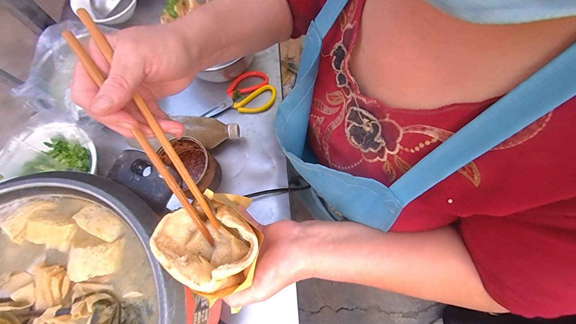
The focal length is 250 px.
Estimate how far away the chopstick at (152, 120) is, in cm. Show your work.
Opposite edges: (80, 8), (216, 224)
Actual size ≈ 22.6 cm
Size in the image = sqrt((216 - 80)^2 + (224 - 8)^2) = 255 px
Depth = focal length * actual size / size in the image = 250 * 22.6 / 255 = 22.2 cm
